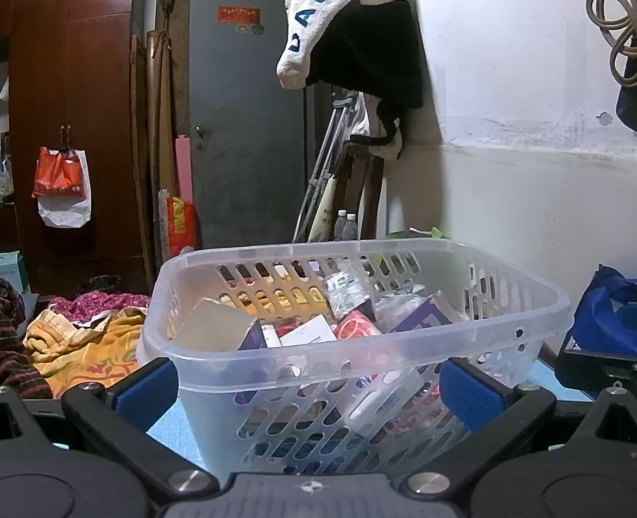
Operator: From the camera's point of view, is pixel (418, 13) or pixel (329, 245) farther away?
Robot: Pixel (418, 13).
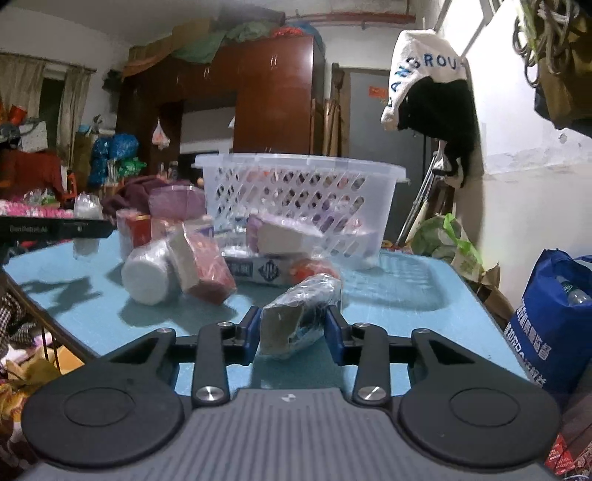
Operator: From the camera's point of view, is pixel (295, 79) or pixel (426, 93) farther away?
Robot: Pixel (295, 79).
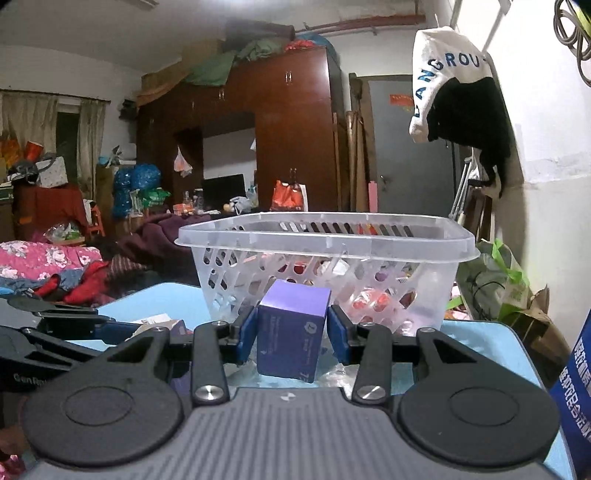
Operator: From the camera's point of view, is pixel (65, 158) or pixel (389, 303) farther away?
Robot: Pixel (65, 158).
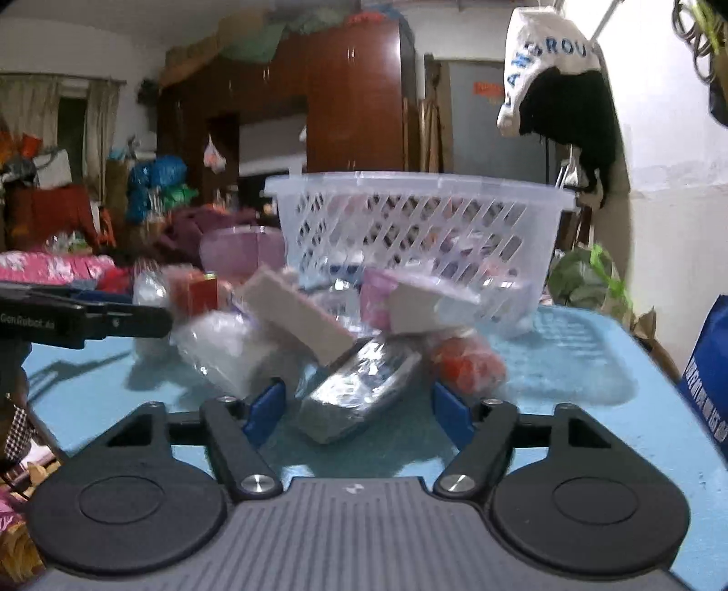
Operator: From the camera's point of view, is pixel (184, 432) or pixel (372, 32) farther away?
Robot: Pixel (372, 32).
